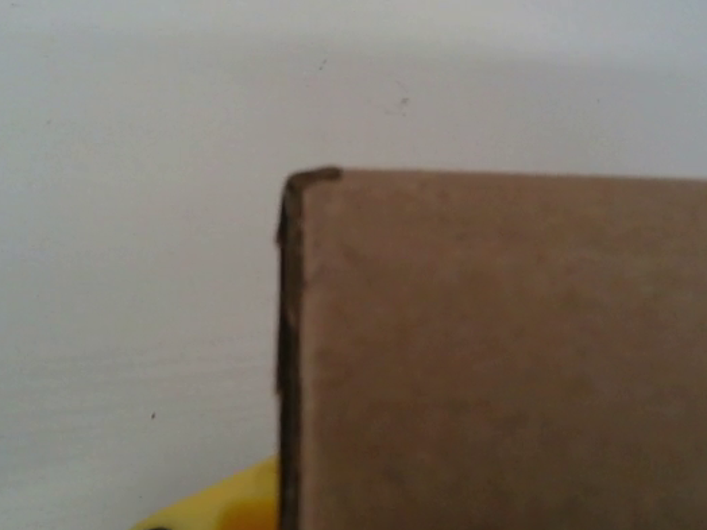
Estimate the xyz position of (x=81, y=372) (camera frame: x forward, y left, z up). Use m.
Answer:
(0.158, 0.082, -0.033)

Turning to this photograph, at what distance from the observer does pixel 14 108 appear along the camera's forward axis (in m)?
0.18

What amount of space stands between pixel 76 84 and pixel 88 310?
0.08 meters

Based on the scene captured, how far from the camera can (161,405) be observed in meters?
0.16

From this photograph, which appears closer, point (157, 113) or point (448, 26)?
point (157, 113)

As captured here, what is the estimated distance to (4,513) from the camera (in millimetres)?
141

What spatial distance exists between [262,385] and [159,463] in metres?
0.04

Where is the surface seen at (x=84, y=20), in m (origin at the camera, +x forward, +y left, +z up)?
(0.194, 0.100, 0.090)

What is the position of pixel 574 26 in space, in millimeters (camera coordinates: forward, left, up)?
(287, -119, 129)

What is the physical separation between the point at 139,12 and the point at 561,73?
0.20m

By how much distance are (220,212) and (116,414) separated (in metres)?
0.07

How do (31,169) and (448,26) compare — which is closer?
(31,169)

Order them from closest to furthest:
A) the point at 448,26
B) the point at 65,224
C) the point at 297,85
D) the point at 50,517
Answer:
1. the point at 50,517
2. the point at 65,224
3. the point at 297,85
4. the point at 448,26

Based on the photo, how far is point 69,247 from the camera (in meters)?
0.17

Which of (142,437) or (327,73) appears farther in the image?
(327,73)

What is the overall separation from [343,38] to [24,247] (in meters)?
0.15

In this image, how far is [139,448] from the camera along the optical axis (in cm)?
15.7

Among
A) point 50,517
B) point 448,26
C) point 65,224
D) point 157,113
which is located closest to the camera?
point 50,517

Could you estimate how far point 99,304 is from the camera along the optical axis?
0.17 meters

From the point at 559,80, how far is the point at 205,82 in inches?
6.93

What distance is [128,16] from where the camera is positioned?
20.0 cm

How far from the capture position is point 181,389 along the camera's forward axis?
16.6 cm

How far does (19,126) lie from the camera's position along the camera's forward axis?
0.572 ft
